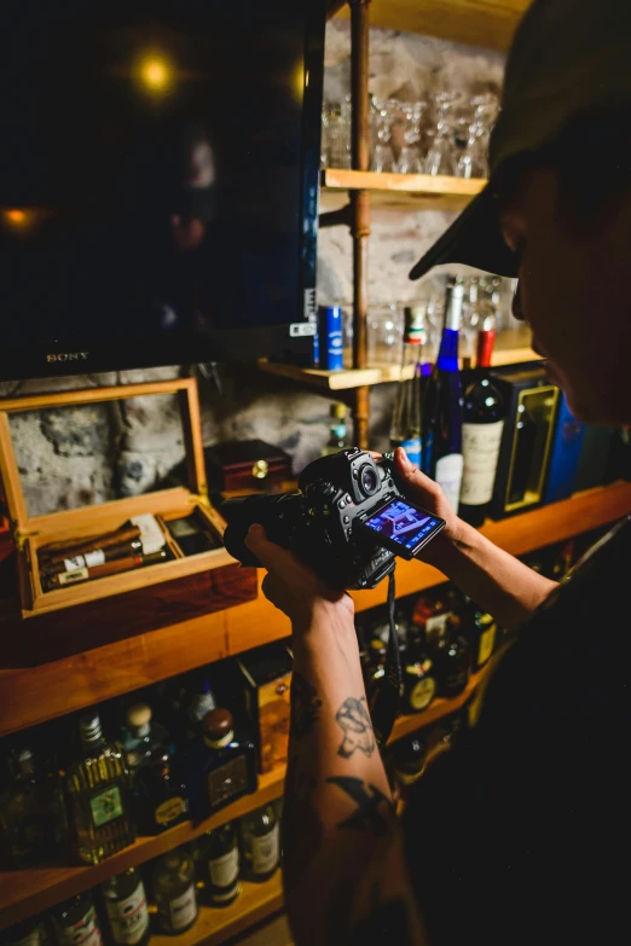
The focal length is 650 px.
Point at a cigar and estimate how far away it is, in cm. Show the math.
Location: (104, 569)
Edge pixels: (44, 584), (167, 553)
Apparent span = √((167 - 44)² + (584 - 553)²) = 127 px
True span ≈ 17.3 cm
Depth = focal length · true span / apparent span = 650 · 17.3 / 127 = 88.5 cm
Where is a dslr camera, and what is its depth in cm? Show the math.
Location: (337, 521)
Edge pixels: (226, 521), (444, 523)
Apparent span = √((444 - 226)² + (523 - 521)²) = 218 px
True span ≈ 21.8 cm
Depth = focal length · true span / apparent span = 650 · 21.8 / 218 = 65.0 cm
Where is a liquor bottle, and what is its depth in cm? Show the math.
Location: (445, 405)
Edge pixels: (452, 279), (452, 506)
Apparent span = 506 - 279 = 227 px
True span ≈ 40.4 cm
Depth = focal length · true span / apparent span = 650 · 40.4 / 227 = 115.7 cm
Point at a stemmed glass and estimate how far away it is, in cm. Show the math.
Location: (479, 138)
Edge pixels: (469, 176), (488, 92)
Apparent span = √((488 - 469)² + (176 - 92)²) = 86 px
True span ≈ 15.5 cm
Depth = focal length · true span / apparent span = 650 · 15.5 / 86 = 117.2 cm
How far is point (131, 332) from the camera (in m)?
0.885
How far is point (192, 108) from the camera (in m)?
0.817
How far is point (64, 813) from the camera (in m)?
0.937
